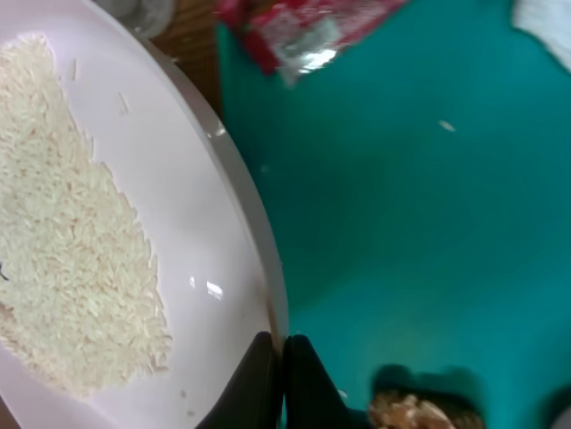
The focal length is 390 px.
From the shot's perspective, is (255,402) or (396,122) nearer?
(255,402)

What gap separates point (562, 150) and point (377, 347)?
148 mm

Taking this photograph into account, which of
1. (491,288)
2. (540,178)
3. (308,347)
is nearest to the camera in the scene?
(308,347)

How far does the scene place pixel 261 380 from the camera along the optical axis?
0.227ft

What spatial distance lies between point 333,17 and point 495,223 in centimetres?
13.3

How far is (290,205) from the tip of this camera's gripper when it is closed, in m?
0.15

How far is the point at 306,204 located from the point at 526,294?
0.13 metres

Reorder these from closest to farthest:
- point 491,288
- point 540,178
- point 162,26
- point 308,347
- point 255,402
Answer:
point 255,402 → point 308,347 → point 540,178 → point 491,288 → point 162,26

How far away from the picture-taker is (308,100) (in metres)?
0.22

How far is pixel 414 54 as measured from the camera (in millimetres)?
196

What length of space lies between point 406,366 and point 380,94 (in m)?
0.16

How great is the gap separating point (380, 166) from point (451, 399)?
0.492 ft

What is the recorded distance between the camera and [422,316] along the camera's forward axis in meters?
0.23

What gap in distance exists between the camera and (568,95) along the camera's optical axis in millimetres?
179

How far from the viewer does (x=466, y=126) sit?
19.6cm

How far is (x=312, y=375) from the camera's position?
70mm

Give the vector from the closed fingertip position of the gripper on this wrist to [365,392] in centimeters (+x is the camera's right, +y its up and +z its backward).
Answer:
(5.5, -8.4, -16.0)

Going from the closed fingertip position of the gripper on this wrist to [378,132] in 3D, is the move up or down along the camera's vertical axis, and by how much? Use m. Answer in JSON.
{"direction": "up", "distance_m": 0.078}

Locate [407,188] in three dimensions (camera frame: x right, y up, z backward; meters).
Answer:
(0.067, 0.014, -0.213)

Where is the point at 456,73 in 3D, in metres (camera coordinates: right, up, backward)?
(0.085, 0.070, -0.192)

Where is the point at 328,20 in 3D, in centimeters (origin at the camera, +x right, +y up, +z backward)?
(2.1, 9.3, -18.6)

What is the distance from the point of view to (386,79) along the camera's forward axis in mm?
203

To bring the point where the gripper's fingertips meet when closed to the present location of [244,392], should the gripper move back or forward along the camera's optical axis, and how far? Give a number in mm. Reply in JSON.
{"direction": "back", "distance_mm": 31}

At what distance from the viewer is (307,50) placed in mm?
200

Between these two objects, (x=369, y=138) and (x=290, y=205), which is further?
(x=290, y=205)

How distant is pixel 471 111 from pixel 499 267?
8.4 centimetres

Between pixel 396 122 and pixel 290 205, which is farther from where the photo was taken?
pixel 290 205
